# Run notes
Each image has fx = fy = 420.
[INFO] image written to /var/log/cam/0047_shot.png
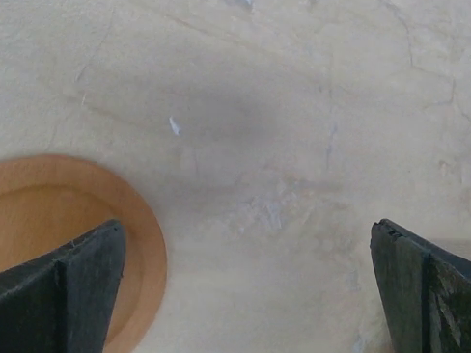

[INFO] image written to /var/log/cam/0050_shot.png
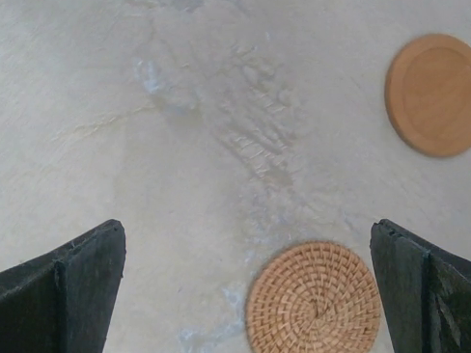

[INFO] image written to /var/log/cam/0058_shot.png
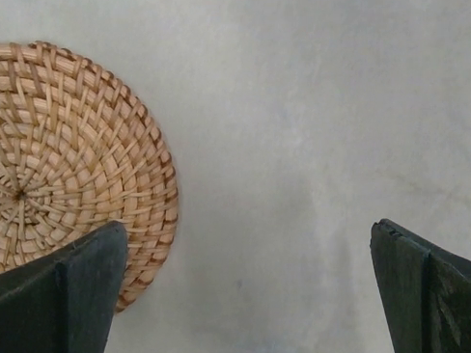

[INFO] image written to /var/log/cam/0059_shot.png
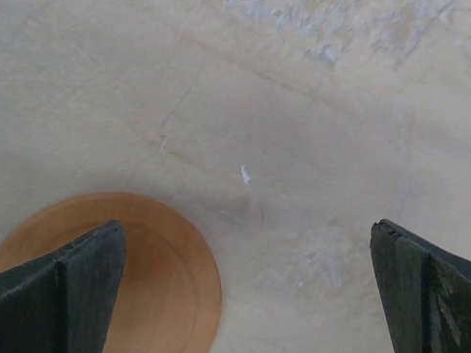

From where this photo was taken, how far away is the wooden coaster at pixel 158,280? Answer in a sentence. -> The z-distance from the camera to the wooden coaster at pixel 158,280 is 16.8 centimetres.
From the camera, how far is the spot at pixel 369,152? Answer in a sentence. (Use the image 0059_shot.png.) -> The camera is separated from the spot at pixel 369,152 by 20.5 centimetres.
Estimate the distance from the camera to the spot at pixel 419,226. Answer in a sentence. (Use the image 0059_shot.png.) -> Looking through the camera, the spot at pixel 419,226 is about 21.8 centimetres away.
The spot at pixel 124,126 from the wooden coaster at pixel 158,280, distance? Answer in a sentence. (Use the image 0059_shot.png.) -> The distance from the spot at pixel 124,126 to the wooden coaster at pixel 158,280 is 6.2 centimetres.
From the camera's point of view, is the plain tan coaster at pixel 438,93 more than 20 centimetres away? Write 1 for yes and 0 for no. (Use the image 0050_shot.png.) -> 1
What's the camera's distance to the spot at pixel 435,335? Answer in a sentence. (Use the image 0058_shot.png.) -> The scene depth at the spot at pixel 435,335 is 9.6 centimetres.
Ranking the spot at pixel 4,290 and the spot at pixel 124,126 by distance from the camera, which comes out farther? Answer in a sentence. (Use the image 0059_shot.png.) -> Of the spot at pixel 4,290 and the spot at pixel 124,126, the one with the larger depth is the spot at pixel 124,126.
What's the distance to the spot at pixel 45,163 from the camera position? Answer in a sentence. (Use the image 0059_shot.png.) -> As far as I can tell, the spot at pixel 45,163 is 15.7 centimetres from the camera.
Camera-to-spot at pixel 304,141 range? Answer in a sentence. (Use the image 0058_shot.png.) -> Relative to the camera, the spot at pixel 304,141 sits at a depth of 17.1 centimetres.
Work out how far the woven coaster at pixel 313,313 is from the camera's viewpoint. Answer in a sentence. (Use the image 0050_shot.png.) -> The camera's distance to the woven coaster at pixel 313,313 comes out to 27.9 centimetres.
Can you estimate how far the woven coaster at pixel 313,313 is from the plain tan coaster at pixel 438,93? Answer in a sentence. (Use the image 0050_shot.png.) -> The direct distance between the plain tan coaster at pixel 438,93 and the woven coaster at pixel 313,313 works out to 18.3 centimetres.
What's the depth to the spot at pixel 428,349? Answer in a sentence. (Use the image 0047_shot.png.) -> The spot at pixel 428,349 has a depth from the camera of 10.0 centimetres.
